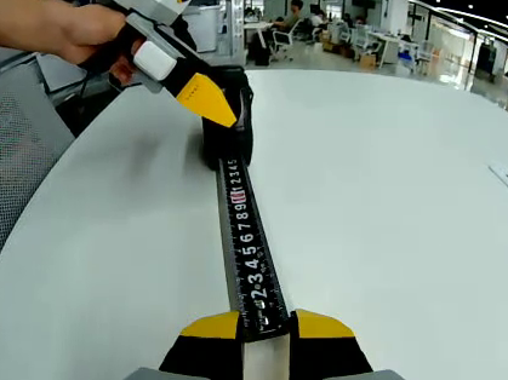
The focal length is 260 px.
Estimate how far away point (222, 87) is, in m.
0.21
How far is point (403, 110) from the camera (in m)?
0.39
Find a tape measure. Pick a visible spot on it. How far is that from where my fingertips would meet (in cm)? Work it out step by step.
Where the fingertips would meet: pixel (275, 302), depth ≈ 12.5 cm
Tape measure: pixel (246, 251), depth ≈ 14.6 cm
Ahead = object depth − fingertip depth = 14.6 − 12.5 = 2.1 cm
Right of the fingertips ≈ -1.6 cm
Down from the fingertips ≈ -2.3 cm
Distance = √(ahead² + right² + down²) = √(2.1² + (-1.6)² + (-2.3)²) = 3.5 cm
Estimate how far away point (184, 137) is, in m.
0.29
